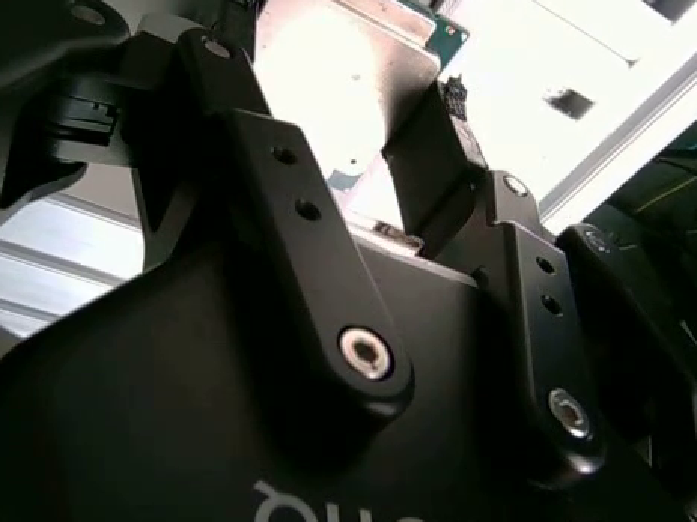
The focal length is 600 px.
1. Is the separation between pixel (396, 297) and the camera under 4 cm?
No.
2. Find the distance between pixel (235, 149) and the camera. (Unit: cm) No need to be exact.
It's 9 cm away.
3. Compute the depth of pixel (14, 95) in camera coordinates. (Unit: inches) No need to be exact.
It's roughly 3 in from the lens.
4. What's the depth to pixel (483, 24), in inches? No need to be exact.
It's roughly 7 in from the lens.
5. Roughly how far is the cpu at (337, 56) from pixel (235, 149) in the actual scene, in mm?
Looks like 68 mm.
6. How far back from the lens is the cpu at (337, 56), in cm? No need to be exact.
Somewhere near 15 cm.
